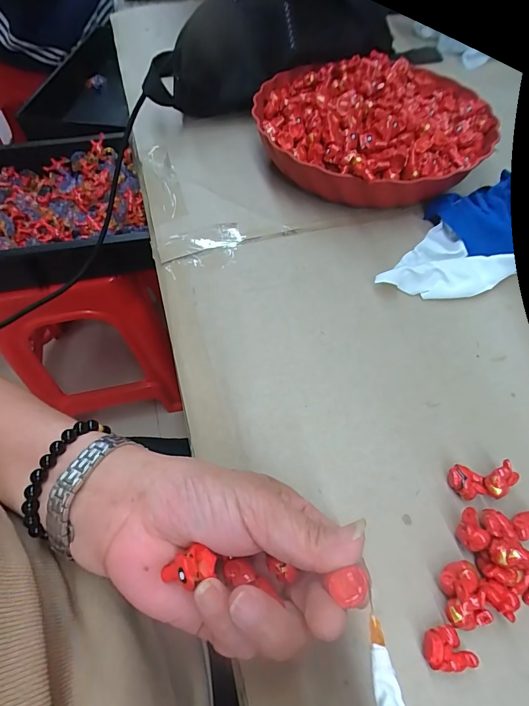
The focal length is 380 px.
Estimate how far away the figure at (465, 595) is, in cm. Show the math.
Opposite edges: (452, 562), (473, 629)
Real size ≈ 3.8 cm
Size in the image = √((473 - 452)² + (629 - 562)²) = 70 px
Depth = focal length · real size / size in the image = 380 · 3.8 / 70 = 20.6 cm
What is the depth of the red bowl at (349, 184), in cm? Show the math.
Opposite edges: (258, 134), (500, 139)
Real size ≈ 25.2 cm
Size in the image = √((500 - 258)² + (139 - 134)²) = 242 px
Depth = focal length · real size / size in the image = 380 · 25.2 / 242 = 39.6 cm
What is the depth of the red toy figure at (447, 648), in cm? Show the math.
Opposite edges: (423, 657), (477, 657)
Real size ≈ 2.8 cm
Size in the image = 477 - 423 = 54 px
Depth = focal length · real size / size in the image = 380 · 2.8 / 54 = 19.7 cm
